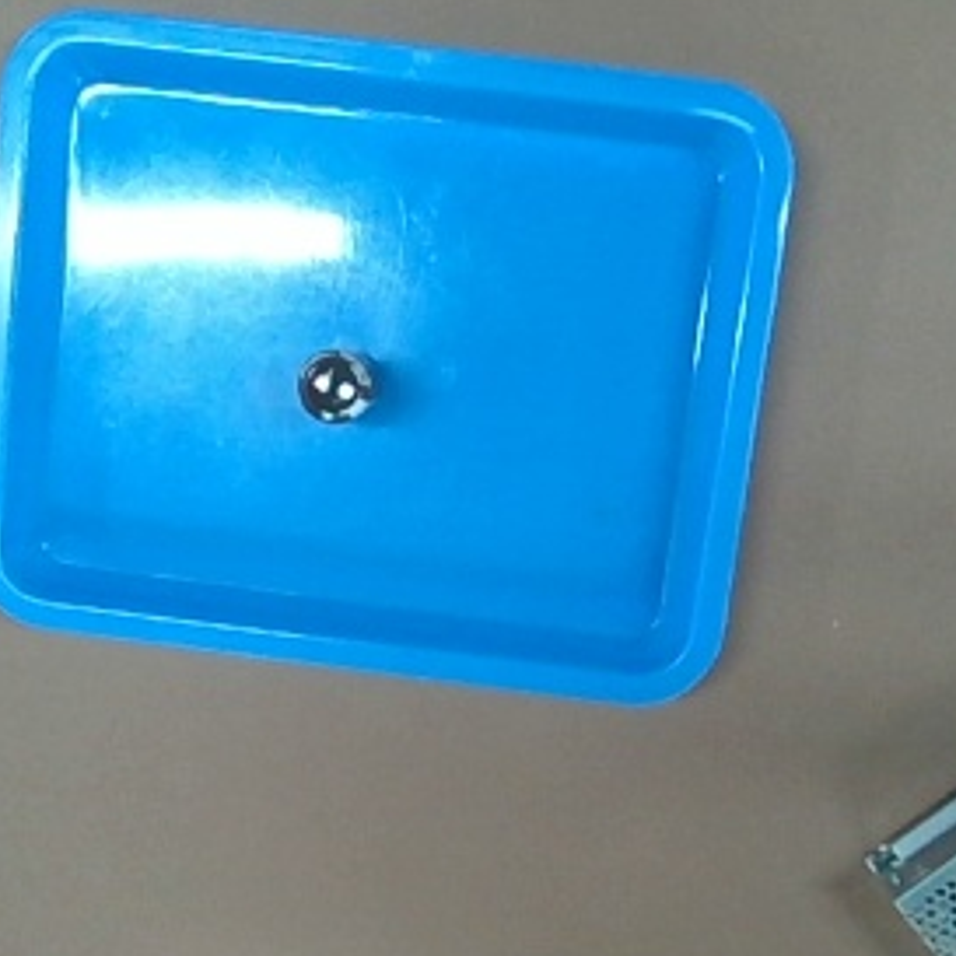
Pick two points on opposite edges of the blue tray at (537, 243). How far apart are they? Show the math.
True span ≈ 26.3 cm
Edge pixels: (329, 661), (408, 46)
Apparent span = sqrt((408 - 329)^2 + (661 - 46)^2) = 620 px
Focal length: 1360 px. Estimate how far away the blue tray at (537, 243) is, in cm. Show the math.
Distance = focal length * true span / apparent span = 1360 * 26.3 / 620 = 57.7 cm
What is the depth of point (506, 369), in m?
0.606
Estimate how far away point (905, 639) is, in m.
0.619
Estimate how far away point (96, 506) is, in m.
0.622
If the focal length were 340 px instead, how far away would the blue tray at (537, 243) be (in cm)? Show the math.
Distance = focal length * true span / apparent span = 340 * 26.3 / 620 = 14.4 cm
